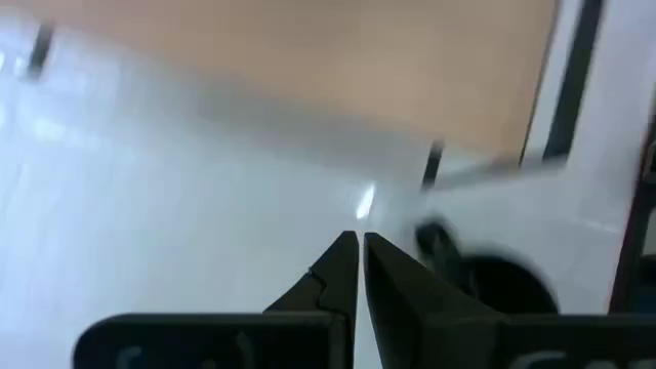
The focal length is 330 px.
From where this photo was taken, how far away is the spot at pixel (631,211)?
About 33.7 centimetres

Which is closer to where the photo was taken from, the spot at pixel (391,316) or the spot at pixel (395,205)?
The spot at pixel (391,316)

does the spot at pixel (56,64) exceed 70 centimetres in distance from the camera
No

